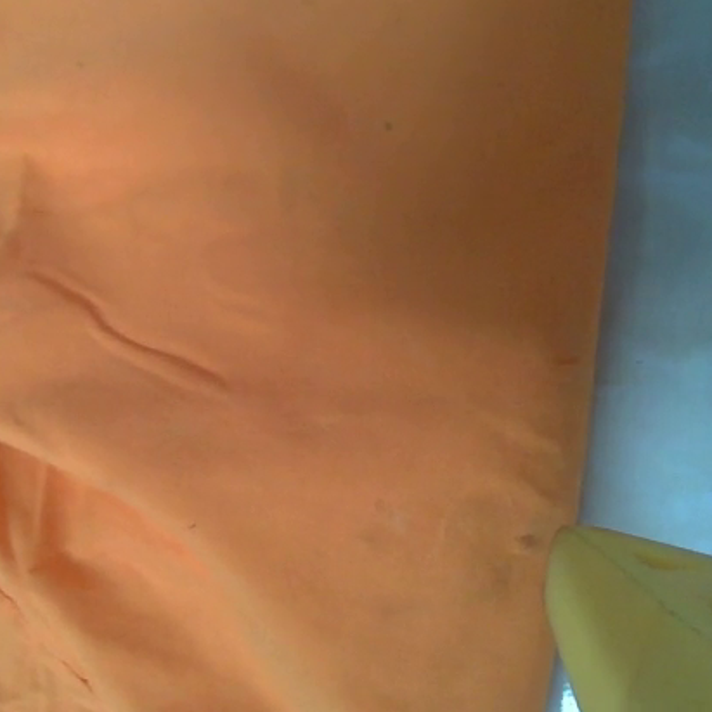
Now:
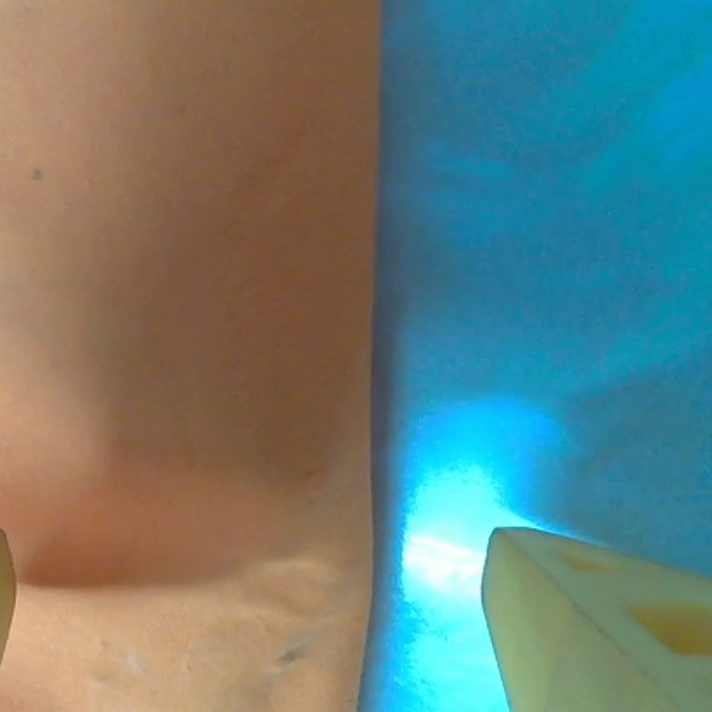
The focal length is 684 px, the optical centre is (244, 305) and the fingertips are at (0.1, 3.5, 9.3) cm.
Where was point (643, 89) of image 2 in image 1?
out of view
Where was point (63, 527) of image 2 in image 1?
[354, 407]
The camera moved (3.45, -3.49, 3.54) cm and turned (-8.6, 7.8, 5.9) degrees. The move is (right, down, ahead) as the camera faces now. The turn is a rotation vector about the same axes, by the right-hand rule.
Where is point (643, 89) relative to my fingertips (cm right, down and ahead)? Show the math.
Match in image 1: out of view, so can't triangulate
Depth ≈ 8.6 cm
Right of the camera = (x - centre x) × depth / focal length = (643 - 244) × 8.6 / 684 = 5.0 cm
Down from the camera = (y - centre y) × depth / focal length = (89 - 305) × 8.6 / 684 = -2.7 cm
From the fingertips = (right, down, depth) - fingertips = (5.0, -2.7, 8.6) - (0.1, 3.5, 9.3) = (4.9, -6.2, -0.7) cm
Between the fingers? no
